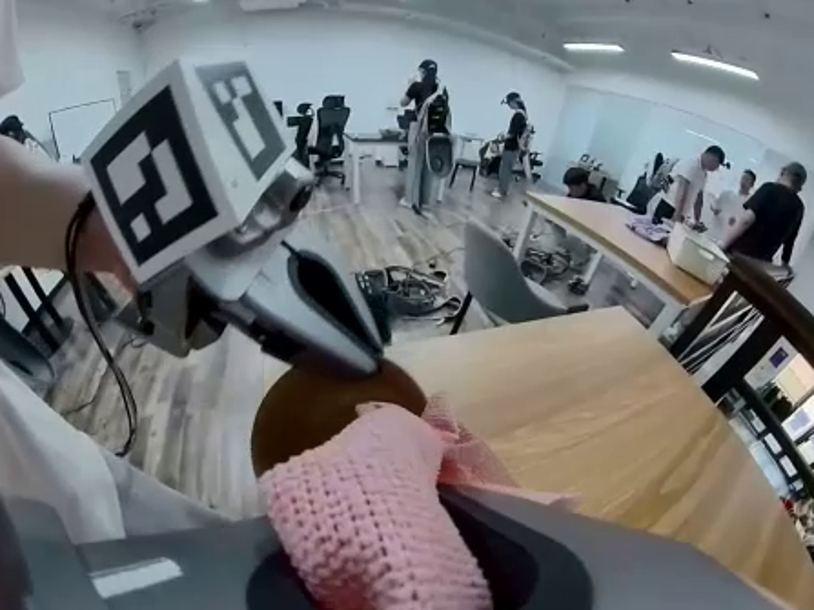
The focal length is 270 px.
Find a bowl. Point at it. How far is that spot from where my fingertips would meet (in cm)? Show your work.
Where the fingertips would meet: at (409, 474), depth ≈ 10.7 cm
Bowl: at (303, 410), depth ≈ 18.4 cm
Forward = object depth - fingertip depth = 18.4 - 10.7 = 7.7 cm
Right of the fingertips ≈ -8.1 cm
Down from the fingertips ≈ -0.6 cm
Distance = sqrt(forward^2 + right^2 + down^2) = sqrt(7.7^2 + (-8.1)^2 + (-0.6)^2) = 11.2 cm
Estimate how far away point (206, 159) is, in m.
0.062
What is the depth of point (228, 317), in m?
0.126
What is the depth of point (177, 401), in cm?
111.1
